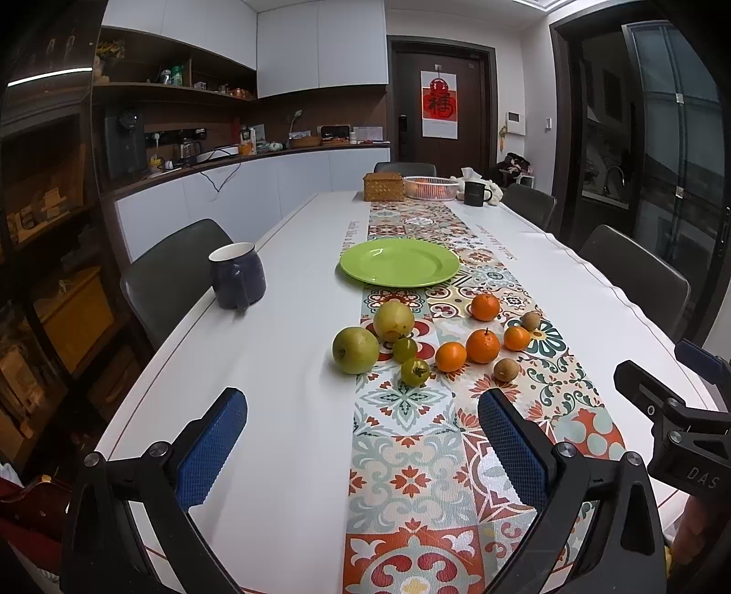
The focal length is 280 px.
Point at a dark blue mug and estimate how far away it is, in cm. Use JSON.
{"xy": [237, 271], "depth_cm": 37.3}
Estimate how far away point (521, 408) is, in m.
0.240
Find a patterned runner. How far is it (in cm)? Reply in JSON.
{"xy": [437, 516], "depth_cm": 16.4}
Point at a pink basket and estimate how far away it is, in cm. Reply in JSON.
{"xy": [422, 188], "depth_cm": 105.4}
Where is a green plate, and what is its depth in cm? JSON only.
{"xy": [389, 261], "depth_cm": 53.6}
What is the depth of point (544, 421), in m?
0.222
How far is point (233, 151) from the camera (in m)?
1.251
